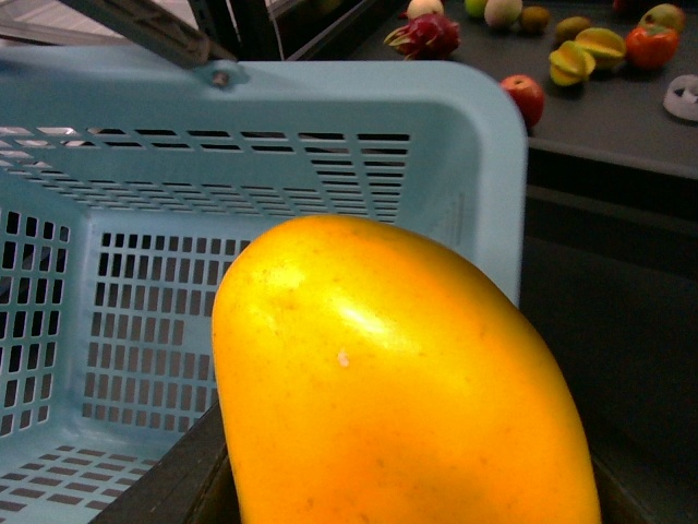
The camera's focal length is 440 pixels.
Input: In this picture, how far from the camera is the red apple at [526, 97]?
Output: 0.723 m
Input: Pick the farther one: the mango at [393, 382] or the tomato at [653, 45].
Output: the tomato
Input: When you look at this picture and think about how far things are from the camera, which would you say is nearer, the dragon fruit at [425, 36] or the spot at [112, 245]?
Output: the spot at [112, 245]
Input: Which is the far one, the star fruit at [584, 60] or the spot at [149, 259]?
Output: the star fruit at [584, 60]
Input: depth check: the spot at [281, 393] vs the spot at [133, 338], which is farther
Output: the spot at [133, 338]
